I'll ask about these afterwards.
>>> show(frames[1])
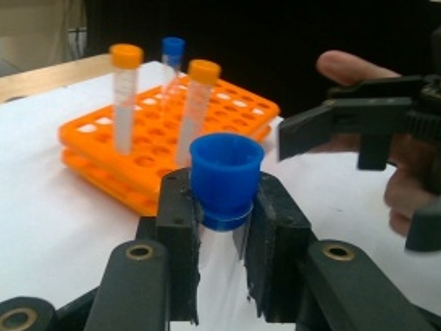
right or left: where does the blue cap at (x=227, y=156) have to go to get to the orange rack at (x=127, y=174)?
left
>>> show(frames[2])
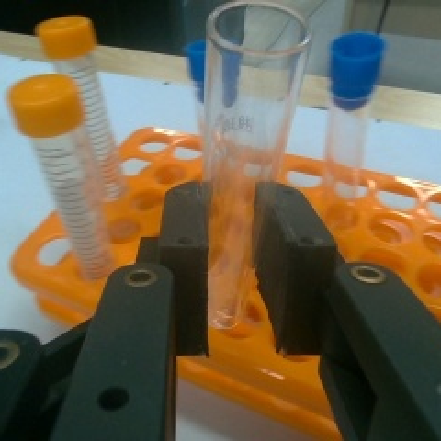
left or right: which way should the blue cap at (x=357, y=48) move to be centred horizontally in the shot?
left
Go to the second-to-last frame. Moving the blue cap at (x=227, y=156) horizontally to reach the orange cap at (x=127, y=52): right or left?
left
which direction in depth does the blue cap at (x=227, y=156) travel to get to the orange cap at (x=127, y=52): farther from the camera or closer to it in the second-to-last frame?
farther
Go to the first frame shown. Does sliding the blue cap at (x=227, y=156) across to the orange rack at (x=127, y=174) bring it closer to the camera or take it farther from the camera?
farther
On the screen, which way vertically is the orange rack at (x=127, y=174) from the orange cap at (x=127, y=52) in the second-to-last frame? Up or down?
down
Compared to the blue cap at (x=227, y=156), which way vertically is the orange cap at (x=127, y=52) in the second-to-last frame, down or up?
up
